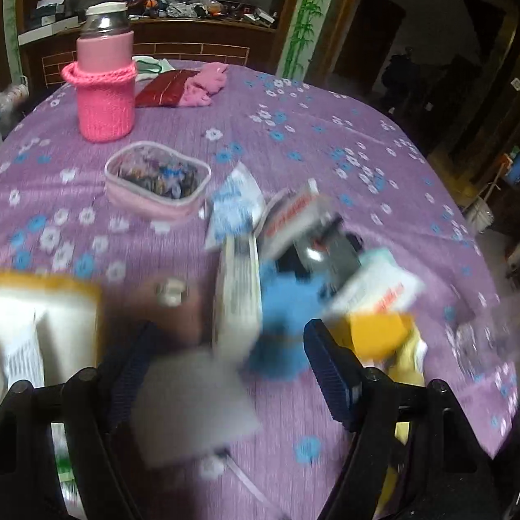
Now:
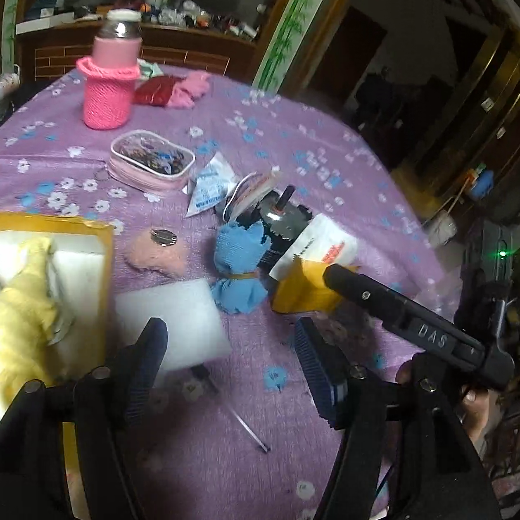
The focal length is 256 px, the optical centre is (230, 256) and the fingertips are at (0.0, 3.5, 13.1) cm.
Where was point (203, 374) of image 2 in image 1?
[224, 451]
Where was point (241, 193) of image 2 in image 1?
[272, 220]
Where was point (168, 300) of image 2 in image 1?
[183, 373]
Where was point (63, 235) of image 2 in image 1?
[50, 293]
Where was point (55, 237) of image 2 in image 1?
[43, 295]
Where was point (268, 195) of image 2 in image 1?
[308, 228]
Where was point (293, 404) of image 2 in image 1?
[324, 475]
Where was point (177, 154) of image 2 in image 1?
[189, 169]
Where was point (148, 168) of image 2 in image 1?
[152, 193]
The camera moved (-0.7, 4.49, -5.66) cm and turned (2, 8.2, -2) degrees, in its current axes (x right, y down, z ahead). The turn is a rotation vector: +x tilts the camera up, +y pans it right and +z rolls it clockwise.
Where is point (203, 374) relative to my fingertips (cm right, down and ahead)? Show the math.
Match in image 1: (224, 451)
Lens distortion: too large to triangulate
Depth ≈ 18.6 cm
Right of the camera ≈ -2.1 cm
Down from the camera ≈ 9.3 cm
From the fingertips = (right, down, depth) − fingertips = (-2.1, 9.3, 18.6) − (0.0, 3.5, 13.1) = (-2.1, 5.8, 5.5) cm
Is that point where the fingertips would close? no
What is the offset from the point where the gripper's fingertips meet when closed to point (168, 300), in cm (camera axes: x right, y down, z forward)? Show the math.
Match in image 1: (183, 373)
Lens distortion: too large to triangulate
Depth ≈ 19.5 cm
Right of the camera = (x − centre x) × depth / focal length = (168 − 230) × 19.5 / 256 = -4.7 cm
Down from the camera = (y − centre y) × depth / focal length = (300 − 256) × 19.5 / 256 = 3.4 cm
From the fingertips = (right, down, depth) − fingertips = (-4.7, 3.4, 19.5) − (0.0, 3.5, 13.1) = (-4.7, -0.1, 6.4) cm
Is that point where the fingertips would close? no
